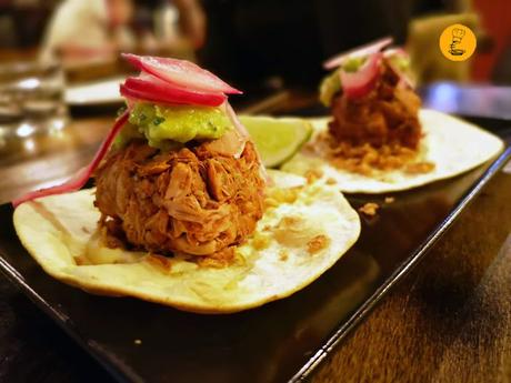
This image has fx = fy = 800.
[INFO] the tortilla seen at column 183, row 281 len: 117 millimetres.
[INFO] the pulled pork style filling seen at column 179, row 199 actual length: 58 millimetres.
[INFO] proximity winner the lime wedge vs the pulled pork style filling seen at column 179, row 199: The pulled pork style filling.
